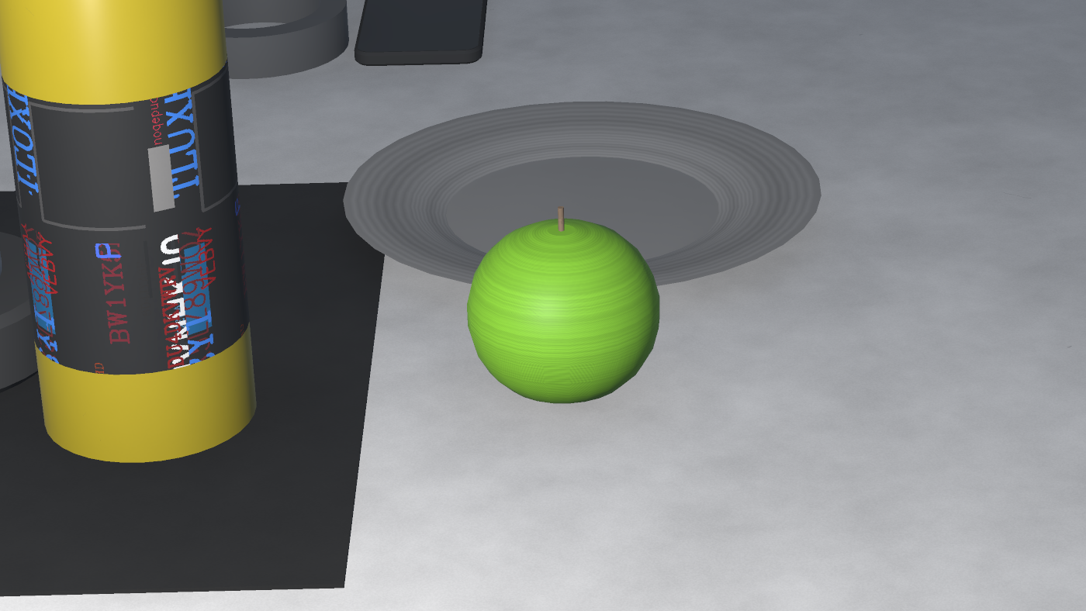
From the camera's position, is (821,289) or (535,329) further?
(821,289)

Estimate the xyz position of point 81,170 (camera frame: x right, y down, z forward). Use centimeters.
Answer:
(-17.7, -5.2, 103.4)

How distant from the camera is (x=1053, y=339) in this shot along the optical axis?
3.835 feet

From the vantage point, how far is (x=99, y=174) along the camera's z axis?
3.392 ft

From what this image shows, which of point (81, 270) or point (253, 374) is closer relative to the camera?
point (81, 270)

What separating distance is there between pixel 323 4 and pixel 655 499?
0.546 m

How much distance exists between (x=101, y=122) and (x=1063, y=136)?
555mm

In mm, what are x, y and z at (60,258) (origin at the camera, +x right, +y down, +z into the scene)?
(-189, -18, 1056)

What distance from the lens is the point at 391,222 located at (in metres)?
1.266

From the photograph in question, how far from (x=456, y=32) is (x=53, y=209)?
50.0 cm

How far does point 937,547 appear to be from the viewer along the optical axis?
1.016 meters

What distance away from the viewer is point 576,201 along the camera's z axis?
1301 mm

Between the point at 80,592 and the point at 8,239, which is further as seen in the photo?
the point at 8,239

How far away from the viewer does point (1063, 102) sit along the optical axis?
4.640ft

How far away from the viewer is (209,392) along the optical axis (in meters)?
1.088

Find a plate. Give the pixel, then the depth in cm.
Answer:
[594,169], 133.7 cm

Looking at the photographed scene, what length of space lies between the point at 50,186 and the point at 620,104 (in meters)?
0.417

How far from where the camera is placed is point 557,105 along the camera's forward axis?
4.551 feet
